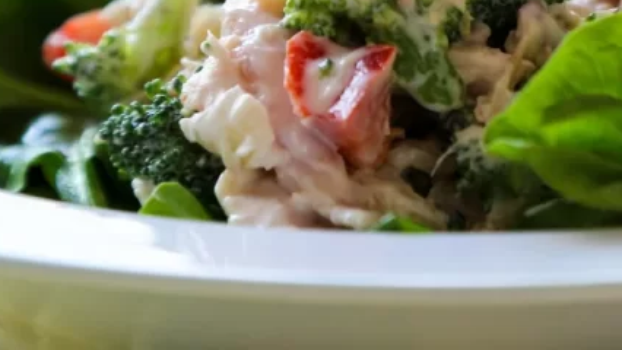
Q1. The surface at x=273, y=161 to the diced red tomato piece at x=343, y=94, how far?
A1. ~1.7 centimeters.

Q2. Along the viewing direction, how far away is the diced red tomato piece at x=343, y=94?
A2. ~44.0 centimeters.

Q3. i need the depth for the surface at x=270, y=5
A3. ~46.3 centimeters.

